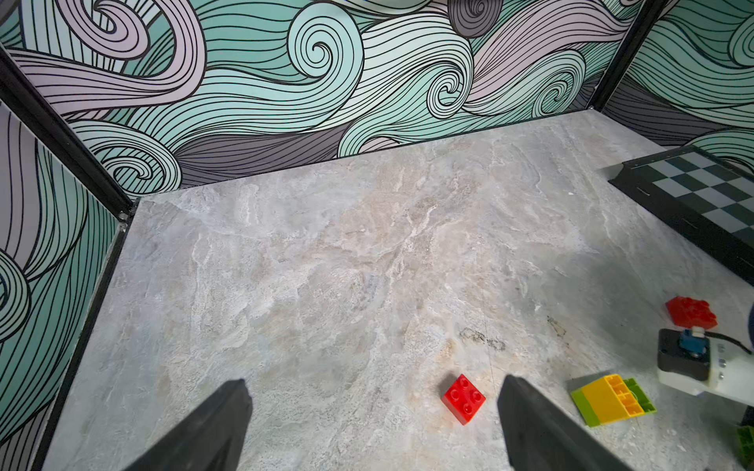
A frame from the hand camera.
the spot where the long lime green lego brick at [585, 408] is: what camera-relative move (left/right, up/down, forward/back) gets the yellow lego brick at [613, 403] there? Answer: 0.007 metres left; 0.020 metres down; 0.026 metres forward
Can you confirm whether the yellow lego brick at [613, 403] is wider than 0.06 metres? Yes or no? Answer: no
